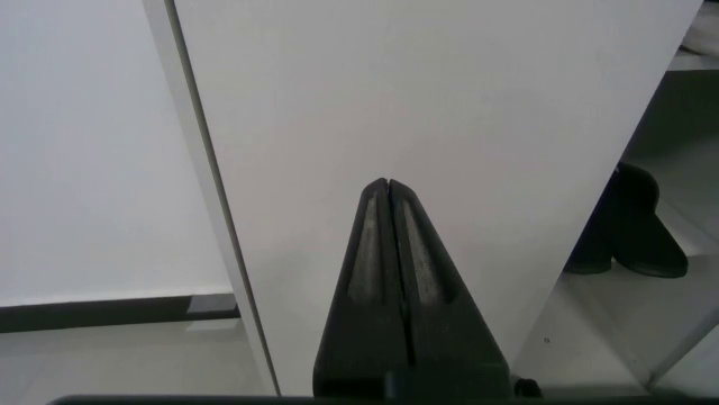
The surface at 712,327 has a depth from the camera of 36.5 cm.
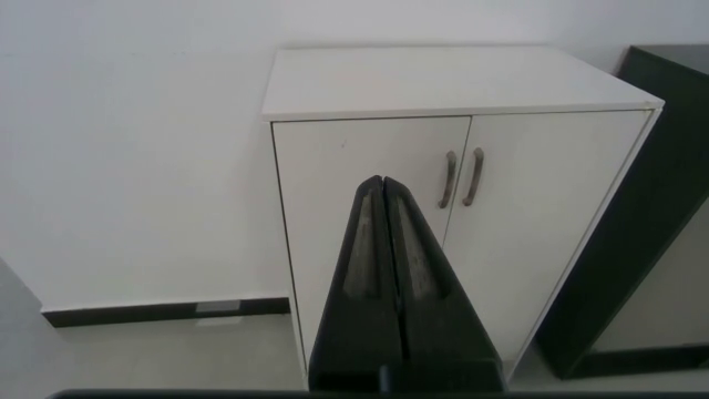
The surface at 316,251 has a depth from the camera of 47.7 cm.
